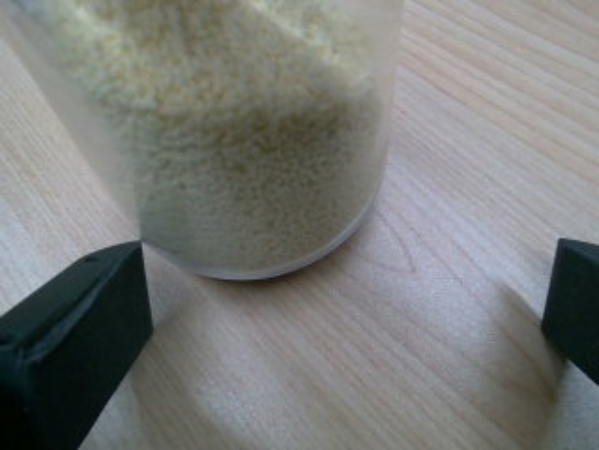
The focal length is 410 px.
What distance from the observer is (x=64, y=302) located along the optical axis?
6.9cm

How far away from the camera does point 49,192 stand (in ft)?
0.494

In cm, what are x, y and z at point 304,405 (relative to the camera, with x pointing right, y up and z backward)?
(0.1, -5.1, -11.4)

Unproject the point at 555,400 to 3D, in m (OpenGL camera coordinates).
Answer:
(0.072, -0.049, -0.112)

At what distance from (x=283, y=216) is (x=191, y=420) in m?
0.064

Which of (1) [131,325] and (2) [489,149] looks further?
(2) [489,149]

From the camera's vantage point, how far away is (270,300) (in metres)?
0.128

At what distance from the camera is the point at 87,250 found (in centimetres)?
14.0

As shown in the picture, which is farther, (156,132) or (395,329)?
(395,329)

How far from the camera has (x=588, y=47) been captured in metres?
0.174

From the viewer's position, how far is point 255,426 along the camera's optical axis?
0.112 meters

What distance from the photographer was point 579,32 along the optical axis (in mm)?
178

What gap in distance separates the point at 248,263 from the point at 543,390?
0.302 feet

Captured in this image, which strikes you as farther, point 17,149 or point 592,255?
point 17,149

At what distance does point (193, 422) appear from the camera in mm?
113

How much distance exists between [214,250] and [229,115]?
0.030m

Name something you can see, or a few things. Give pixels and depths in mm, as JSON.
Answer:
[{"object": "jar", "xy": [257, 120], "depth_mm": 77}]

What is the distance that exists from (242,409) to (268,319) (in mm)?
26
